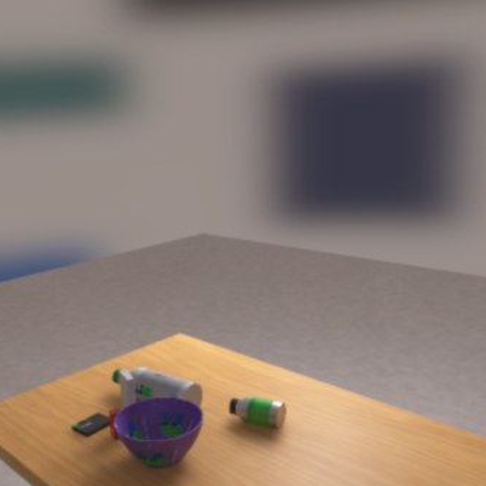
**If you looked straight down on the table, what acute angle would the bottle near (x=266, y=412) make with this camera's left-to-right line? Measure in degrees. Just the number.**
24

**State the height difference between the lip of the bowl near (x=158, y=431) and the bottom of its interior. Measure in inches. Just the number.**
2.7

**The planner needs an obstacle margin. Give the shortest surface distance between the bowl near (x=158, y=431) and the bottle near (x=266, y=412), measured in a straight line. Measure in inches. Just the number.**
3.8

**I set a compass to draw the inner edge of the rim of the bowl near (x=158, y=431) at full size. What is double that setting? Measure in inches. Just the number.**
5.8

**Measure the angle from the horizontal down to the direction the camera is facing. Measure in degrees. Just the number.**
12

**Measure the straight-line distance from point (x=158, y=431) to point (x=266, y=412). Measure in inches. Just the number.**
7.8

